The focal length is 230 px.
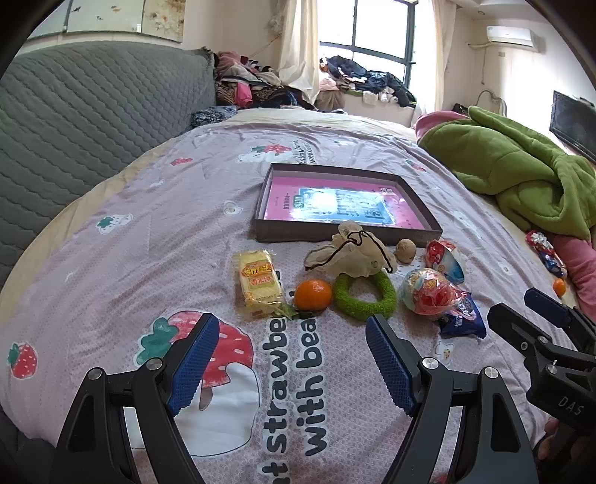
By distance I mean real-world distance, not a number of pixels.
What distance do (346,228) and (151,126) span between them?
3.243 feet

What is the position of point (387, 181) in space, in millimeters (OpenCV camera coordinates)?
(220, -173, 489)

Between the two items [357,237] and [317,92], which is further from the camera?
[317,92]

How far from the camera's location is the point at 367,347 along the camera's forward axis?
0.194 metres

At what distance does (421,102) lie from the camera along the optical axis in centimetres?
220.2

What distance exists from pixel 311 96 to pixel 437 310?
8.220ft

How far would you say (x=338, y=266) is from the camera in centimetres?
23.3

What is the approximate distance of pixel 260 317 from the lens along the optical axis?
0.738 ft

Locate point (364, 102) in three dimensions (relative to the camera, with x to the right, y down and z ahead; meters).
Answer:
(0.861, -1.892, 2.287)

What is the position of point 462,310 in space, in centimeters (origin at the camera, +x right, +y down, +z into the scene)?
(19.1, 6.3, 20.5)

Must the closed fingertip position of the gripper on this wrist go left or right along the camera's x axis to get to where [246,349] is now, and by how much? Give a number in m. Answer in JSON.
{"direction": "left", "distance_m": 0.043}

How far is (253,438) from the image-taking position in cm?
13.6

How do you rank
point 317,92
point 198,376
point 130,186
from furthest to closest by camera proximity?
point 317,92 > point 130,186 > point 198,376

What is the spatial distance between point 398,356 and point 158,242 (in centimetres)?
33.4

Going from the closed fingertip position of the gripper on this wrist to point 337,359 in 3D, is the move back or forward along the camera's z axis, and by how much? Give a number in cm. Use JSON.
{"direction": "forward", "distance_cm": 5.5}

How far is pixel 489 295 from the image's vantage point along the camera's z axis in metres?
0.242

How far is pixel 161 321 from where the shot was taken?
204mm

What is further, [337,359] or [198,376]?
[337,359]

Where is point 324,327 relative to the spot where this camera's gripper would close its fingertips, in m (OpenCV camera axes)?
(0.030, 0.035, 0.085)

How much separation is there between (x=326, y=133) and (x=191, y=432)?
93.6cm

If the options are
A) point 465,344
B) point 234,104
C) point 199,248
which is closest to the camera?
point 465,344

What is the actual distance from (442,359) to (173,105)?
1.358m

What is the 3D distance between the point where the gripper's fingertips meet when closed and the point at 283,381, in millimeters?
83

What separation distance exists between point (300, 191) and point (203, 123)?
1.040 metres

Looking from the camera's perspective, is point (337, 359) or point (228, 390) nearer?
point (228, 390)

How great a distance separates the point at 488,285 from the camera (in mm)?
260

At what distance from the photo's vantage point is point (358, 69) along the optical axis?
88.41 inches
